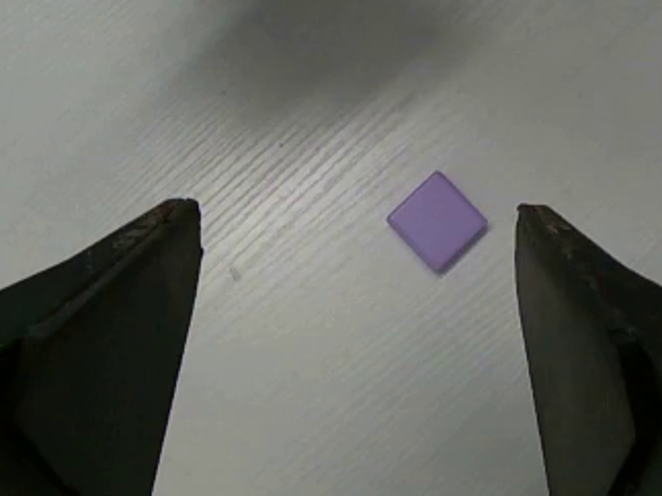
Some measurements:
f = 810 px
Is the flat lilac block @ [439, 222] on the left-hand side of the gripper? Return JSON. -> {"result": false}
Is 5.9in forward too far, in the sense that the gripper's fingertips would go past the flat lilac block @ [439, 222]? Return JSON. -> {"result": true}
